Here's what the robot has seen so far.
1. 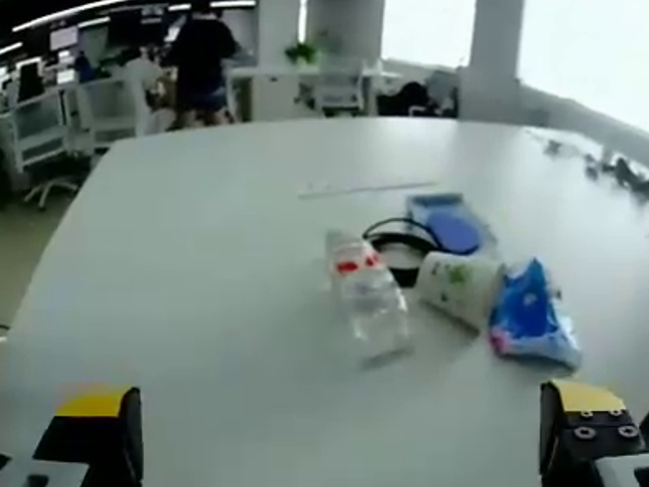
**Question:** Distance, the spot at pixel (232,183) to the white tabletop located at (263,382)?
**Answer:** 17.6in.

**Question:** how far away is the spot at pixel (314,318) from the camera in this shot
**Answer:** 13.9in.

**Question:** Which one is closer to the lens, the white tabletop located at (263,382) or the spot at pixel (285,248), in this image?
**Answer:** The white tabletop located at (263,382).

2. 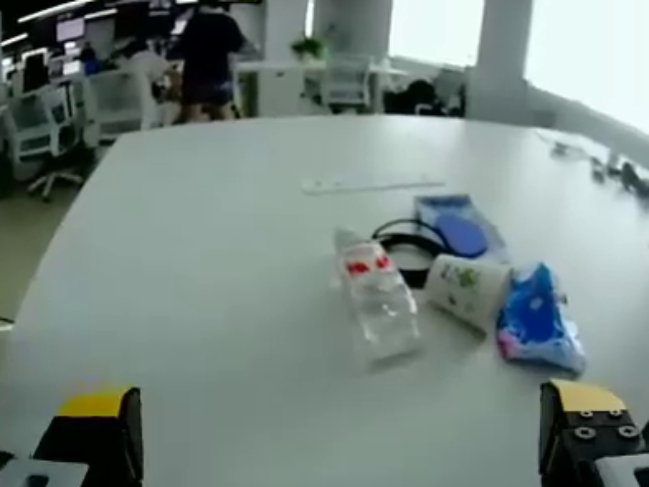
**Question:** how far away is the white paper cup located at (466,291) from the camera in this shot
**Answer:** 13.0in.

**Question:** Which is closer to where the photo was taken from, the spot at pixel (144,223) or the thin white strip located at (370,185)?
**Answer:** The spot at pixel (144,223).

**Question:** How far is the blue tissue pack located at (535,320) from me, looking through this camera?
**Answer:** 13.0in.

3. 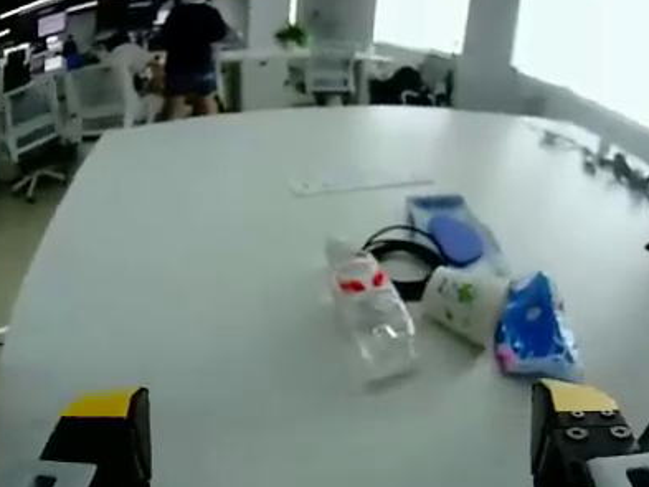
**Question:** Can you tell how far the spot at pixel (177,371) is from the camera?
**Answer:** 11.5in.

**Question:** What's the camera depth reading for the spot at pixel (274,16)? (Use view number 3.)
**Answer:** 184.9in.

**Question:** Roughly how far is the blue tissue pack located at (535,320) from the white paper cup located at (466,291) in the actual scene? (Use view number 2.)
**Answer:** 3.9in.

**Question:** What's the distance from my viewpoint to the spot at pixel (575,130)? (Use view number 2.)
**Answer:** 79.6in.

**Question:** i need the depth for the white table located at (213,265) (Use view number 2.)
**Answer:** 16.5in.

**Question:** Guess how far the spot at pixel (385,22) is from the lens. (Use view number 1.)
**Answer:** 156.1in.

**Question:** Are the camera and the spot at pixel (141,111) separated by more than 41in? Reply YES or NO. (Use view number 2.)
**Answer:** YES.

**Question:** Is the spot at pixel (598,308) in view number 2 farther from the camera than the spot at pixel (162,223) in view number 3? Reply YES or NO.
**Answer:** NO.

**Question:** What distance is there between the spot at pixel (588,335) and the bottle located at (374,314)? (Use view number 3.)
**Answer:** 11.5in.

